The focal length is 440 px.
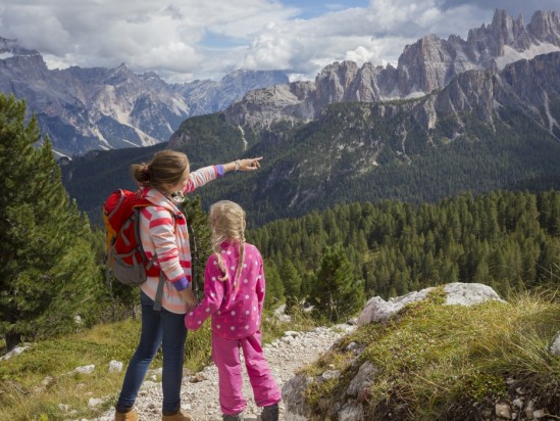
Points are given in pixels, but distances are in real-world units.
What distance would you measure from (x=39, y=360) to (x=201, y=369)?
507 centimetres

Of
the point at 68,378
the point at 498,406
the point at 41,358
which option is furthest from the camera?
the point at 41,358

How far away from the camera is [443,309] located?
6251 millimetres

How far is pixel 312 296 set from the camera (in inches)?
1313

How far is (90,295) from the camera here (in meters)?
21.1

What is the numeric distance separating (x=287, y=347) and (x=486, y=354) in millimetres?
6830

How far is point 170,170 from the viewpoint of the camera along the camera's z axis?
5.09 metres

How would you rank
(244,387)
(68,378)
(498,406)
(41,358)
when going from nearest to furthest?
(498,406) < (244,387) < (68,378) < (41,358)

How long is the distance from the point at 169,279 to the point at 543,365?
146 inches

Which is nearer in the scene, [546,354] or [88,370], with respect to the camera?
[546,354]

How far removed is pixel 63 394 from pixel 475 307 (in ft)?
24.2

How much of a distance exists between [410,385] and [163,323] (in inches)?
115

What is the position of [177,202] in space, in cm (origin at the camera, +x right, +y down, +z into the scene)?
(-118, -9, 520)

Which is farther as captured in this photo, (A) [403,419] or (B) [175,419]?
(B) [175,419]

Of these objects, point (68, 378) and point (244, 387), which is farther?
point (68, 378)

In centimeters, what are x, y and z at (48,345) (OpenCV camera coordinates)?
(-690, 404, 1360)

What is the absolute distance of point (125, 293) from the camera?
127 feet

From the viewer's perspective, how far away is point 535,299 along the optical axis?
246 inches

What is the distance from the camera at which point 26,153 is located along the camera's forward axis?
17.4 m

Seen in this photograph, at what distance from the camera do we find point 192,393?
25.8 ft

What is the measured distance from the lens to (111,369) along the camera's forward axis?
34.2 feet

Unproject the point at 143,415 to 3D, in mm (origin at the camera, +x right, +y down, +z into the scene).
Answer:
(-2160, 3248, 7149)

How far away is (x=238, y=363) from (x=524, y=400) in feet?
10.7
